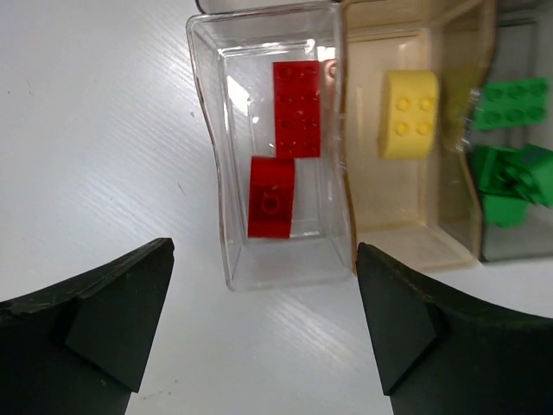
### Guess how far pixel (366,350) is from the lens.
30.5 cm

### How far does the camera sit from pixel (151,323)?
12.7 cm

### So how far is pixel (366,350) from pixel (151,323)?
23.5 cm

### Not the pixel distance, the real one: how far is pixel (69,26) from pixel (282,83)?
15.4 cm

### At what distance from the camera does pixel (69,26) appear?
23.2 cm

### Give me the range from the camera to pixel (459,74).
20.9 cm

